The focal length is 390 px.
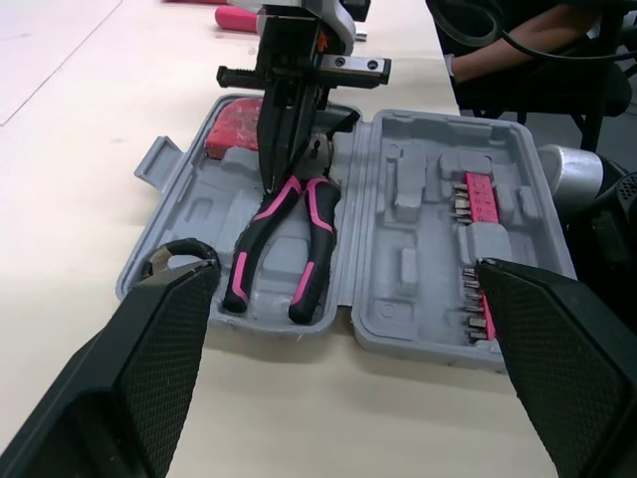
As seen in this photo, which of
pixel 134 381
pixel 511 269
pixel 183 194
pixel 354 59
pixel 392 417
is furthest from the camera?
pixel 183 194

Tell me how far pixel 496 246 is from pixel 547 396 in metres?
0.16

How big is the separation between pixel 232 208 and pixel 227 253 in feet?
0.12

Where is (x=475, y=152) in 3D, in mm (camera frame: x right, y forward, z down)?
(119, 297, -64)

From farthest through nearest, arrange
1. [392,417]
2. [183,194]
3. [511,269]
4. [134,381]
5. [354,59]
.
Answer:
[183,194] > [354,59] > [392,417] > [511,269] > [134,381]

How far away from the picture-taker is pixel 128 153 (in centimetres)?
30.6

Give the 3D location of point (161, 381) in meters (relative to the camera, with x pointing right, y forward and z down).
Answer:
(-0.028, 0.069, 0.026)

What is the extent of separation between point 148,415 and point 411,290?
16.9cm

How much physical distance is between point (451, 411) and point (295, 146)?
0.563ft

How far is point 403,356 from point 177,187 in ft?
0.58

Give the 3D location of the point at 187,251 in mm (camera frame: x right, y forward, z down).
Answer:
(-78, 232, 9)

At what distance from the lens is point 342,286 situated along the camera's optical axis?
0.21m

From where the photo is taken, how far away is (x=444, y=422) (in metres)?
0.18

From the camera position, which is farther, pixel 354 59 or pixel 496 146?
pixel 496 146

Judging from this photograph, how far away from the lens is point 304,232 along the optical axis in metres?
0.24

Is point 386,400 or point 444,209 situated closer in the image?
point 386,400

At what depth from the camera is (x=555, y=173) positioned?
14.85 inches

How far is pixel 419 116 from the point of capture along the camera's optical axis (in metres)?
0.30

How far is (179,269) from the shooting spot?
0.09 meters

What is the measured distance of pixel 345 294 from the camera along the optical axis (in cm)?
20.8

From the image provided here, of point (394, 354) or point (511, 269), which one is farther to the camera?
point (394, 354)

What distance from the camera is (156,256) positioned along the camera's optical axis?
22.7cm

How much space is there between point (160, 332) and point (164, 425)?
0.70 inches
